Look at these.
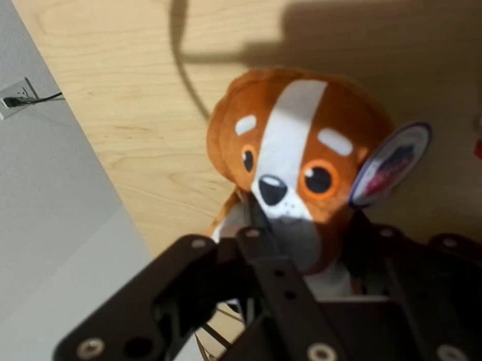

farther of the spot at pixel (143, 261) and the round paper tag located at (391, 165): The spot at pixel (143, 261)
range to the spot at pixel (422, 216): 21 centimeters
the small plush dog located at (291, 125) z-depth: 13 centimeters
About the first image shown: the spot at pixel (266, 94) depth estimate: 14 centimeters
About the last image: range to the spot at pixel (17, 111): 103 centimeters
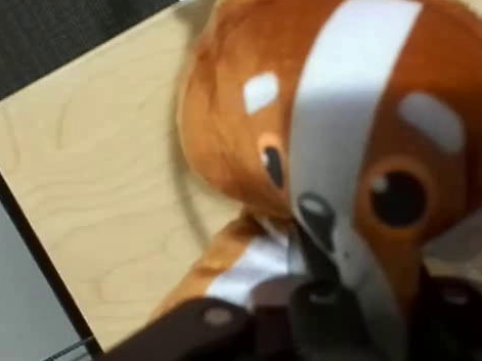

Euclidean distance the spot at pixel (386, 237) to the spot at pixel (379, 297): 1 centimeter
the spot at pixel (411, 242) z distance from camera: 14 centimeters
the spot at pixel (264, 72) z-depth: 15 centimeters
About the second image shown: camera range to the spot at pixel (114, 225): 34 centimeters
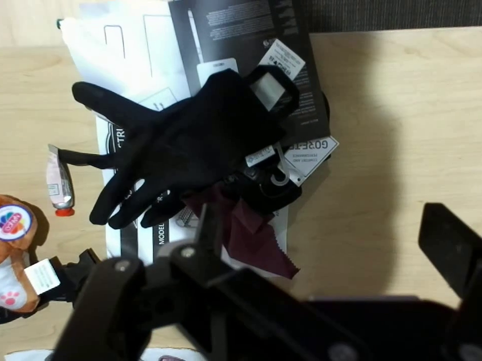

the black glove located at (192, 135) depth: 35 centimeters
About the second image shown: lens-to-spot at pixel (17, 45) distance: 134 centimeters
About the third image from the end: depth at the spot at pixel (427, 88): 16 centimeters
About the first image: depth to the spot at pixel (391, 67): 16 centimeters
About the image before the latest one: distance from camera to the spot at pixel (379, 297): 14 centimeters
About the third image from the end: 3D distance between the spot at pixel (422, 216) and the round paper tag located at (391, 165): 9 centimeters
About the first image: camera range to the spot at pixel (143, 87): 25 centimeters
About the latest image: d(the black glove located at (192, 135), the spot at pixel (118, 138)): 9 centimeters
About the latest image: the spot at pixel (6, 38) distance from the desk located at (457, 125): 52 centimeters
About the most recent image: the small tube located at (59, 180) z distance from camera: 40 centimeters
